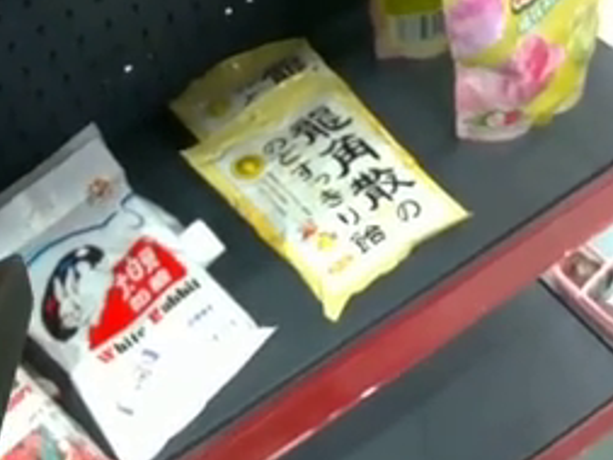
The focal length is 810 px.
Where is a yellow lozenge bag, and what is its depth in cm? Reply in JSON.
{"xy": [308, 165], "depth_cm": 61.3}
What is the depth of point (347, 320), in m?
0.58
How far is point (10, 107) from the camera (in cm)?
62.3
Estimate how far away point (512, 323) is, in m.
0.99
